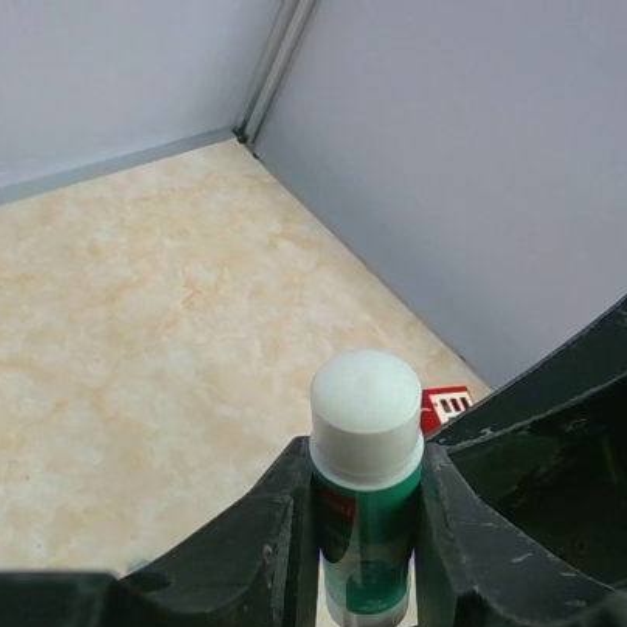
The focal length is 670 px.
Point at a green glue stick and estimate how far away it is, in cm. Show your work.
Pixel: (365, 396)
Endpoints: (315, 493), (415, 493)
Apparent size = 415 − 315 = 100 px
True size ≈ 1.7 cm
Distance = focal length × true size ÷ apparent size = 670 × 1.7 ÷ 100 = 11.4 cm
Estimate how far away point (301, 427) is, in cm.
65.1
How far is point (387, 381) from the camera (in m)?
0.107
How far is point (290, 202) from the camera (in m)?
0.840
